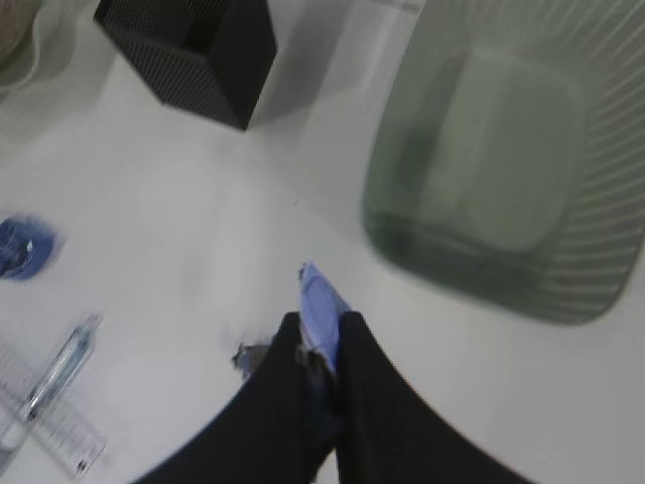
the spot at pixel (534, 96) depth estimate:
37.4 centimeters.
camera depth of the spot at pixel (472, 34):
37.2 centimeters.
depth at the spot at pixel (476, 239):
35.6 centimeters.
the spot at pixel (81, 469) z distance from camera:
33.6 centimeters.
the spot at pixel (541, 157) depth:
36.5 centimeters.
